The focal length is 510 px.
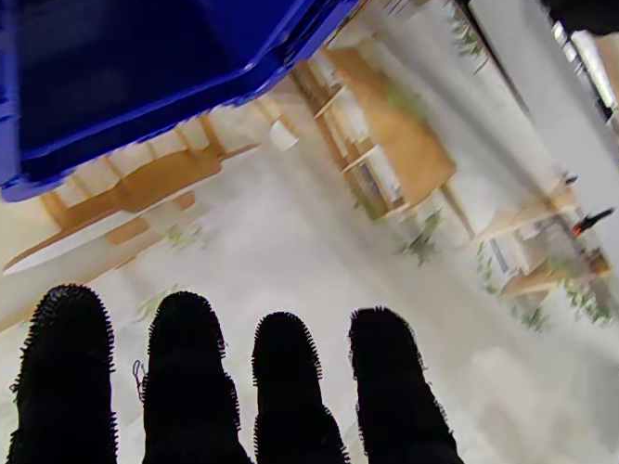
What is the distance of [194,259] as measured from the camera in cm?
69.0

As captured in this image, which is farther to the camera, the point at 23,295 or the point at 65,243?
the point at 65,243

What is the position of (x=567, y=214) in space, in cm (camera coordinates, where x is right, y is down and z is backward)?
(67.4, -4.5, -131.1)

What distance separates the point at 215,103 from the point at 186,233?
1.266ft

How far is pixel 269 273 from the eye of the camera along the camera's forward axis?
744 millimetres

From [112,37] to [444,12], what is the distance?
3.740 ft

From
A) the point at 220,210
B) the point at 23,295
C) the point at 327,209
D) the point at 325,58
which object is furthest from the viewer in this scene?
the point at 325,58

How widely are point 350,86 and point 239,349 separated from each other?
559mm

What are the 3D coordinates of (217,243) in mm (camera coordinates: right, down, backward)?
(-129, 16, -718)

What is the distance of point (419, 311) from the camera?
88.2 cm

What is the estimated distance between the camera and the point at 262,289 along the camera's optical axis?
724 millimetres

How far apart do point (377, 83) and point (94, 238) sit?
0.649 m

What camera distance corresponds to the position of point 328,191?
2.931 ft

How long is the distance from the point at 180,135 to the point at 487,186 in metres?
0.706

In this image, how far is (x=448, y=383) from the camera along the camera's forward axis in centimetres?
83.7

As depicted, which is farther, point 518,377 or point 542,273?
point 542,273

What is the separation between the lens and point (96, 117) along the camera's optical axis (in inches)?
11.70

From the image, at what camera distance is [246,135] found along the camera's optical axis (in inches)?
32.80

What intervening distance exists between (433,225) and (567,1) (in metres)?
0.741

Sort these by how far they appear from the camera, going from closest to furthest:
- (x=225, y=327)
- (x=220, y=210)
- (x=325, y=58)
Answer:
1. (x=225, y=327)
2. (x=220, y=210)
3. (x=325, y=58)

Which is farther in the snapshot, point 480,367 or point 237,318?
point 480,367

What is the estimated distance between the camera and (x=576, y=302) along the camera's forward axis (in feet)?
3.808

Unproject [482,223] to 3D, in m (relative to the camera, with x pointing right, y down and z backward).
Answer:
(0.371, -0.019, -1.085)
